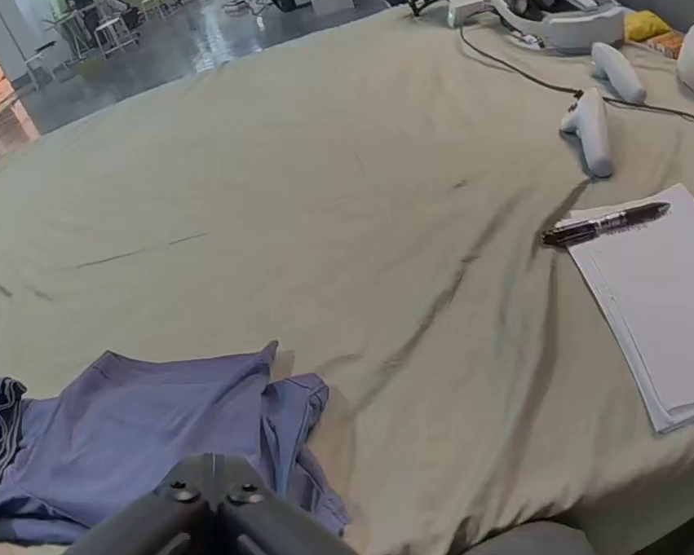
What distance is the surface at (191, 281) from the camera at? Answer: 45cm
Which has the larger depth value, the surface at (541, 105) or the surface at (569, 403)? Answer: the surface at (541, 105)
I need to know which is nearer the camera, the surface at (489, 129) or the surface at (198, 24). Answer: the surface at (489, 129)
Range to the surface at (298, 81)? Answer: 82cm
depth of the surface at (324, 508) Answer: 26cm
